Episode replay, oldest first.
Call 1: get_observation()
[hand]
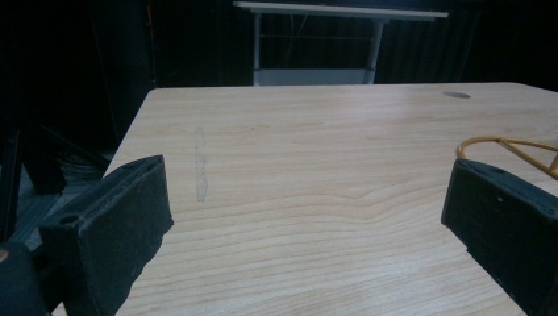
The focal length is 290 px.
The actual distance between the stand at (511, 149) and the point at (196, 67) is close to 168.5 cm.
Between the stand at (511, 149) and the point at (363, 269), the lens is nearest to the point at (363, 269).
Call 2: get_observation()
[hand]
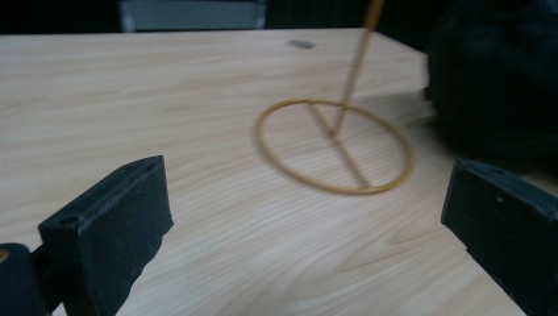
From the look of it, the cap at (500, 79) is 22.7 cm from the camera.
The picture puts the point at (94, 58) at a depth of 37.2 cm.
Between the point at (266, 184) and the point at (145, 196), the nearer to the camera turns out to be the point at (145, 196).
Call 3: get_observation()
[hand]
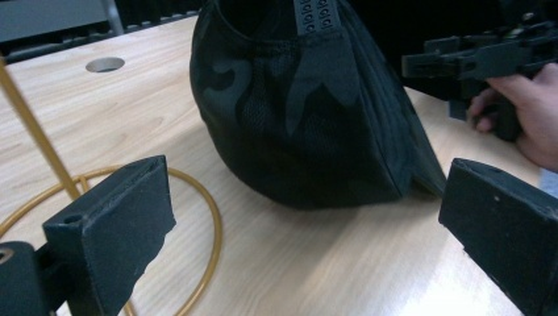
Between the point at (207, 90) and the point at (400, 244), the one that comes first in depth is the point at (207, 90).
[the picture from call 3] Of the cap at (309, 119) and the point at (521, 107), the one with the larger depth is the point at (521, 107).
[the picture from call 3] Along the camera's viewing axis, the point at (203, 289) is 18.3 cm out.
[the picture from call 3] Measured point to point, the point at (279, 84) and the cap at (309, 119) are 2.2 cm apart.
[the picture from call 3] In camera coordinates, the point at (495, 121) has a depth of 32.2 cm.
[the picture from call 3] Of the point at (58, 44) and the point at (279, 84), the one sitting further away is the point at (58, 44).
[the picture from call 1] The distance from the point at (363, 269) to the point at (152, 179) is 13.7 cm.
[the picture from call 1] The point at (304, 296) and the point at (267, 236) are 4.9 cm apart.
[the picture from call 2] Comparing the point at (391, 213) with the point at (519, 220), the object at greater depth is the point at (391, 213).
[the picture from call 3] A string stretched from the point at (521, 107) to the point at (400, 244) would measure 19.1 cm.
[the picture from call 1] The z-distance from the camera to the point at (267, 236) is 19.0 cm.
